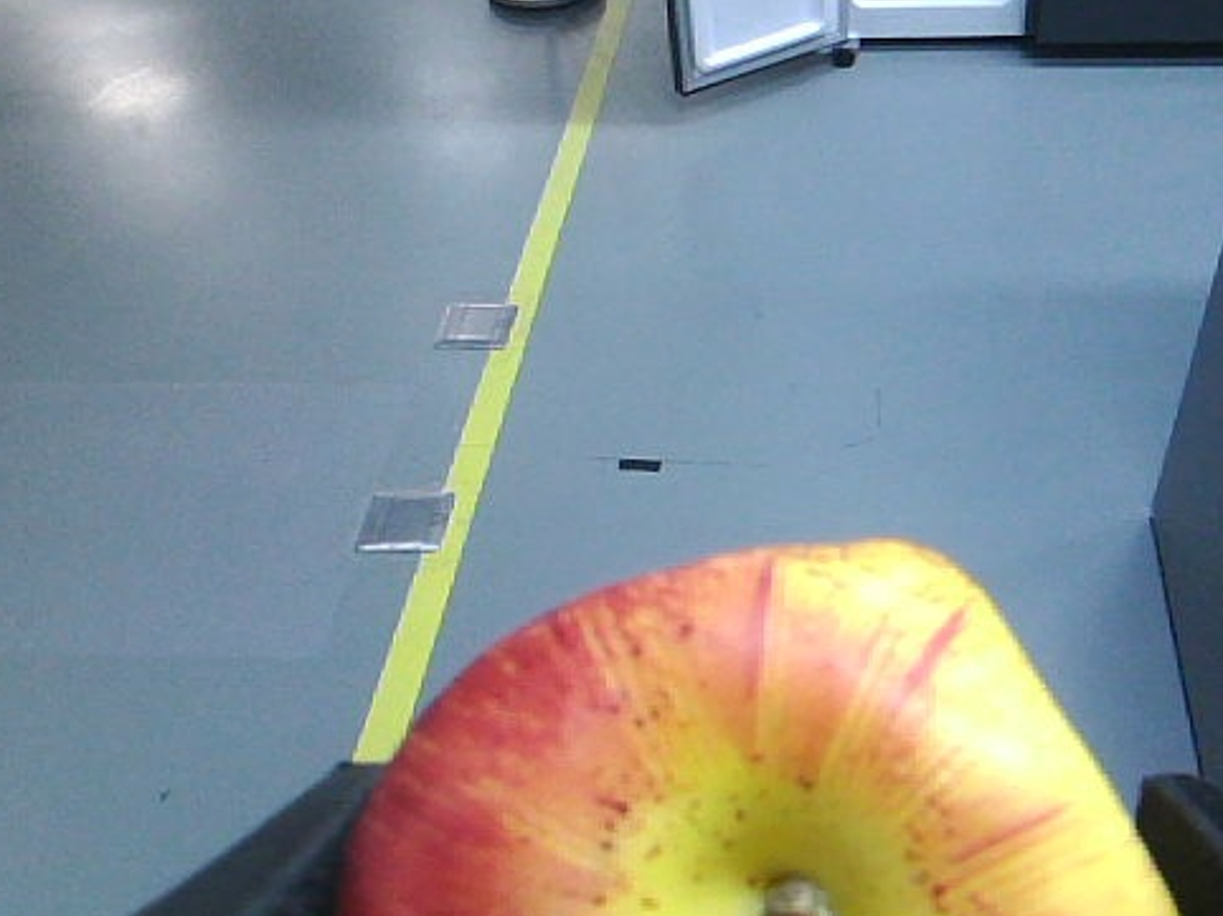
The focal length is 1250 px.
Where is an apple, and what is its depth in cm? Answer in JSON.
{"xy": [754, 889], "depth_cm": 10.5}
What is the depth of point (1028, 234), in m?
2.130
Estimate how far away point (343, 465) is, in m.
1.825
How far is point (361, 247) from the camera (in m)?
2.200
